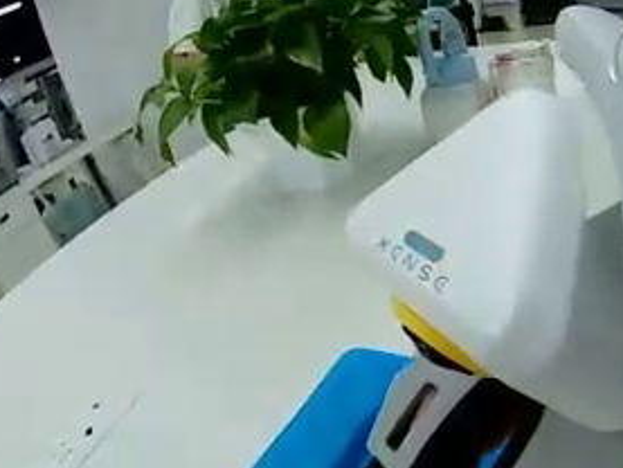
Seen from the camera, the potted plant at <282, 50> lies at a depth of 49.2 centimeters.
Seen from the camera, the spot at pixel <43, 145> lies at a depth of 222.4 centimeters.
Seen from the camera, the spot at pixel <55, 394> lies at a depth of 43.3 centimeters.
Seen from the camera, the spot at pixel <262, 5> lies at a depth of 52.1 centimeters.
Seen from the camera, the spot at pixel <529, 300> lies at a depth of 6.4 centimeters.
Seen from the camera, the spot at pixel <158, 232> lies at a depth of 72.2 centimeters.
